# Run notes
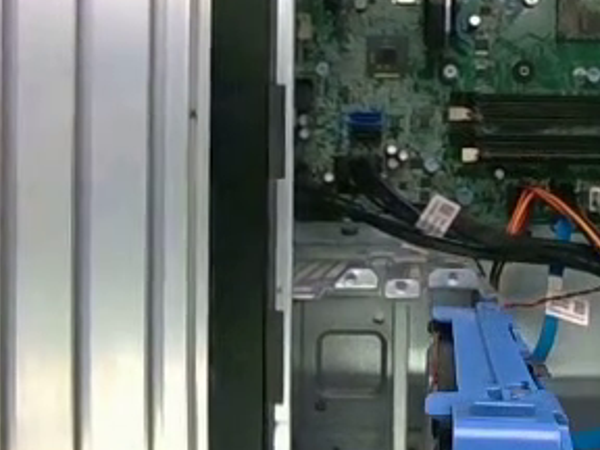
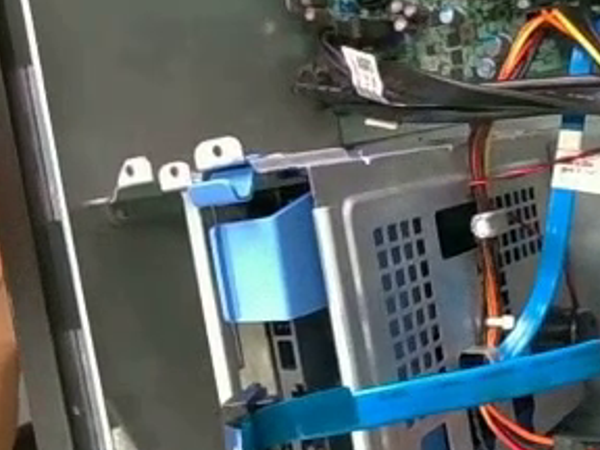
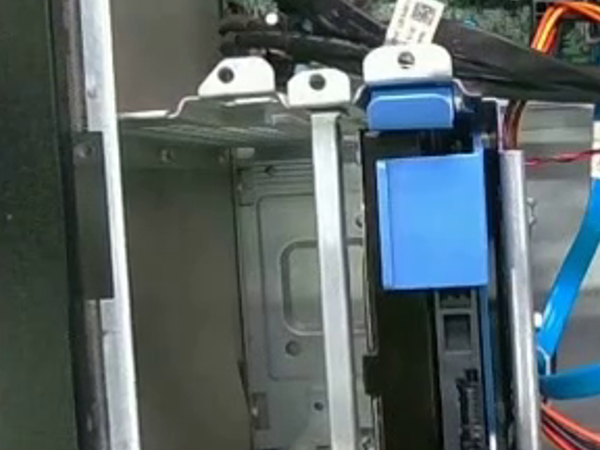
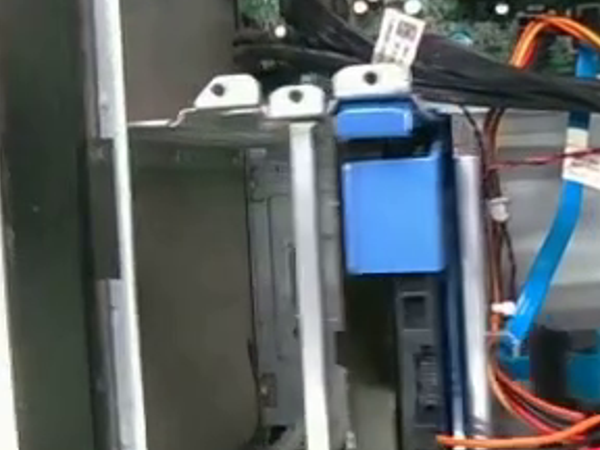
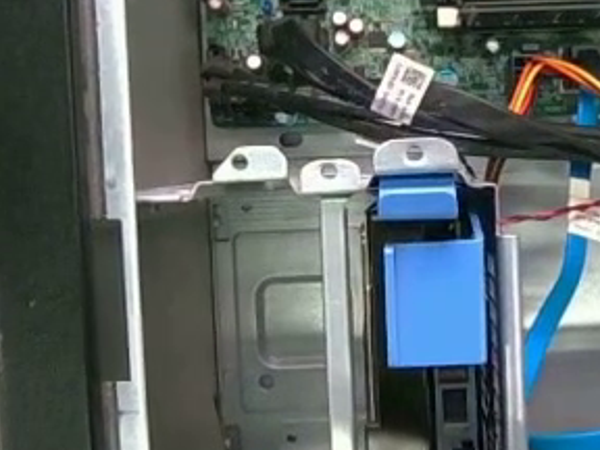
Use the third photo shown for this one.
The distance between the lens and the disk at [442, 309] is 16.7cm.
